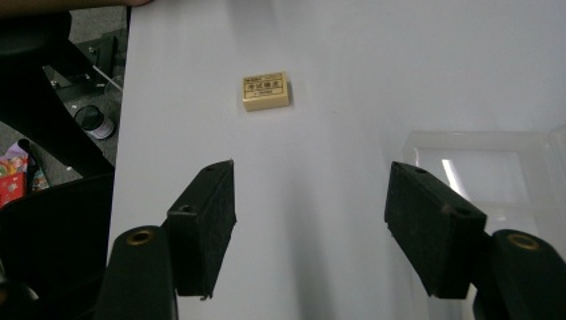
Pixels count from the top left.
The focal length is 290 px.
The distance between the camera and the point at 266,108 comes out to 21 cm.
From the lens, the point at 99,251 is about 29 cm away.
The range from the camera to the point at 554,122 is 18 cm.
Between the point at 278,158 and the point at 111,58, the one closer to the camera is the point at 278,158.
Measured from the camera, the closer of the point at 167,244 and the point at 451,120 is the point at 167,244.
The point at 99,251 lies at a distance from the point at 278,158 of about 23 cm.
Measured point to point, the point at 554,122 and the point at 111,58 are 144 cm apart.
